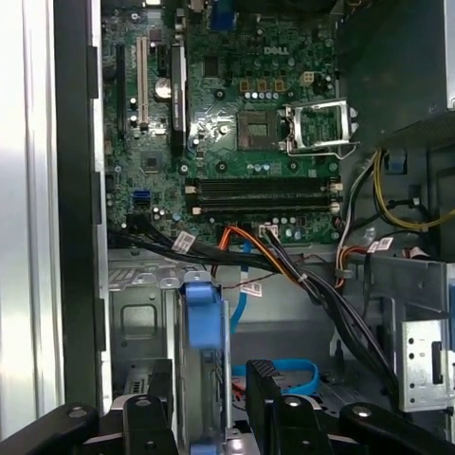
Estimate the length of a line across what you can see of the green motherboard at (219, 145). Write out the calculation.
True span ≈ 21.3 cm
Edge pixels: (219, 234), (221, 30)
Span in pixels = √((221 - 219)² + (234 - 30)²) = 204 px
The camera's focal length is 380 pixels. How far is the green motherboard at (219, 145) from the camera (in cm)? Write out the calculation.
Depth = focal length × true span / span in pixels = 380 × 21.3 / 204 = 39.7 cm
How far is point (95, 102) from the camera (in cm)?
22.8
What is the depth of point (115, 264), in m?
0.381
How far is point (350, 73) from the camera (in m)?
0.385
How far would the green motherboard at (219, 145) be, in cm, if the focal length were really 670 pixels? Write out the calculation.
Depth = focal length × true span / span in pixels = 670 × 21.3 / 204 = 70.0 cm
